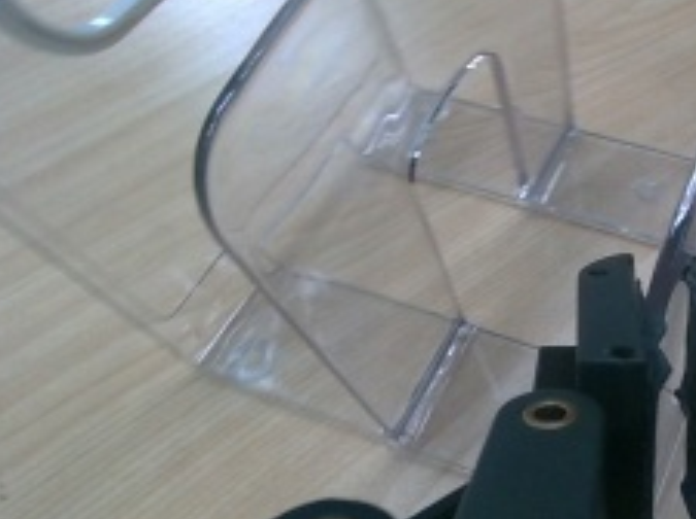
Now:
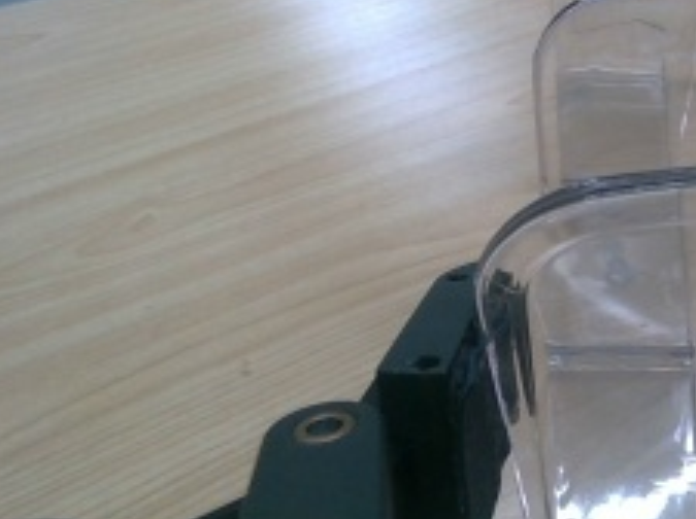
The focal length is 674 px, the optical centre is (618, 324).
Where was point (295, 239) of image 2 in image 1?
[46, 331]
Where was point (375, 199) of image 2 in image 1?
[132, 267]
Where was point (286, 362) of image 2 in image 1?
[48, 476]
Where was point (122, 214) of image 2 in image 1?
out of view
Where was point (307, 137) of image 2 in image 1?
[49, 206]
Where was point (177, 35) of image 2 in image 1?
out of view
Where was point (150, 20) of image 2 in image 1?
out of view
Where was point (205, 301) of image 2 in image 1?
out of view
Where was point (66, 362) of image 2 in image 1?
out of view
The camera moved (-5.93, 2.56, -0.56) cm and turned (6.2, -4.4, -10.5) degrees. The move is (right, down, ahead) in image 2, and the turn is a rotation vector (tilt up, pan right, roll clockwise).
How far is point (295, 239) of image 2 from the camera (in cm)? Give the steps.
In image 1: (46, 331)
Lens distortion: too large to triangulate
Depth by eye ~ 25.4 cm
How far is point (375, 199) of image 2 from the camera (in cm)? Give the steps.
In image 1: (132, 267)
Lens distortion: small
With the camera's turn undone = (132, 267) rotated by (-6.2, 4.4, 10.5) degrees = (221, 263)
Shift in x = 221 - 375 = -154 px
Pixels from centre = 221 - 618 = -397 px
Depth = (focal length * move right - pixels from centre * move ahead) / shift = (674 * (-5.93) - (-397) * (-0.56)) / (-154) = (-3996.82 - 222.32) / (-154) = -4219.14 / (-154) = 27.4 cm
